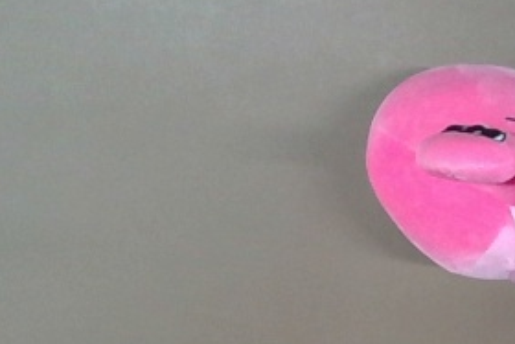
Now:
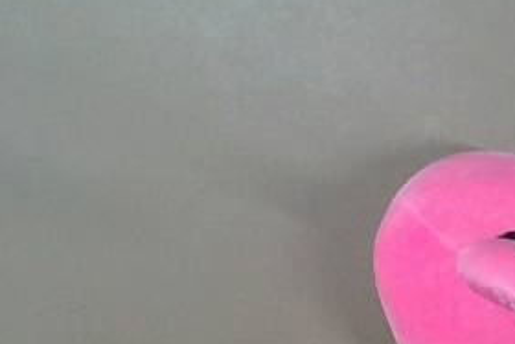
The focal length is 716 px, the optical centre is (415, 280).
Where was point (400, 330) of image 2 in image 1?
[400, 222]
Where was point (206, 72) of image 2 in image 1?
[204, 74]
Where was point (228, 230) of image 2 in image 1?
[258, 190]
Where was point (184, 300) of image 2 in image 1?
[243, 253]
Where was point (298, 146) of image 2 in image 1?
[290, 109]
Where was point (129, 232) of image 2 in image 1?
[186, 214]
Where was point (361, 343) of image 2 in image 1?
[384, 246]
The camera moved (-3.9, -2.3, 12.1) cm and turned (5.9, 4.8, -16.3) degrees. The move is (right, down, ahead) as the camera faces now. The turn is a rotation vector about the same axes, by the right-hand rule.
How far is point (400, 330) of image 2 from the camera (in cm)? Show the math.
In image 1: (400, 222)
Lens distortion: small
Without the rotation = (400, 222) rotated by (-5.9, -4.8, 16.3) degrees = (347, 284)
Shift in x = 347 − 400 = -53 px
Pixels from centre = 347 − 415 = -68 px
Depth = (focal length × move right − pixels from centre × move ahead) / shift = (716 × (-3.9) − (-68) × 12.1) / (-53) = (-2792.4 − (-822.8)) / (-53) = -1969.6 / (-53) = 37.2 cm
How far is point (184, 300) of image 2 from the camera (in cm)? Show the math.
In image 1: (243, 253)
Lens distortion: small
Without the rotation = (243, 253) rotated by (-5.9, -4.8, 16.3) degrees = (184, 269)
Shift in y = 269 − 300 = -31 px
Pixels from centre = 269 − 280 = -11 px
Depth = (focal length × move down − pixels from centre × move ahead) / shift = (716 × (-2.3) − (-11) × 12.1) / (-31) = (-1646.8 − (-133.1)) / (-31) = -1513.7 / (-31) = 48.8 cm
